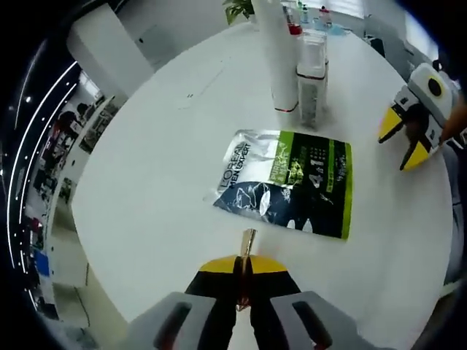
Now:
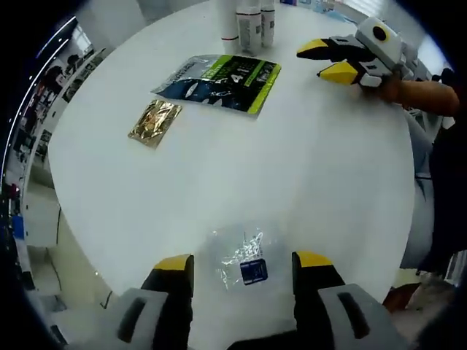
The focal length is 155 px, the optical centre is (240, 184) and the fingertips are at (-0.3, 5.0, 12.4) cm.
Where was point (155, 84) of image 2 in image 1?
[205, 183]
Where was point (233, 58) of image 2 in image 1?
[295, 138]
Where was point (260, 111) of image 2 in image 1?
[349, 230]
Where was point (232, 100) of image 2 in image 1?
[322, 221]
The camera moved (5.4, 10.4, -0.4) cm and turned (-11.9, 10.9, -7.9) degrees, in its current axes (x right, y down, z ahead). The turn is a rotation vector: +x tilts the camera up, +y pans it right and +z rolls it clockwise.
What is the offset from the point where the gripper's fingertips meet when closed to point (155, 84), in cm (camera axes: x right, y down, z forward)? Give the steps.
Same point in image 1: (205, 183)
Lens distortion: too large to triangulate
Depth by eye ≈ 17.2 cm
Right of the camera ≈ -12.9 cm
Down from the camera ≈ -15.4 cm
Offset = (right, down, depth) - fingertips = (-12.9, -15.4, 17.2) - (-0.3, 5.0, 12.4) = (-12.6, -20.4, 4.8) cm
Would closing now pinch that exact spot? no
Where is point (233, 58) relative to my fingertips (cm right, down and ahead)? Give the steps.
Same point in image 1: (295, 138)
Lens distortion: too large to triangulate
Depth by eye ≈ 16.9 cm
Right of the camera ≈ -1.0 cm
Down from the camera ≈ -18.4 cm
Offset = (right, down, depth) - fingertips = (-1.0, -18.4, 16.9) - (-0.3, 5.0, 12.4) = (-0.7, -23.4, 4.5) cm
Would closing now pinch that exact spot? no
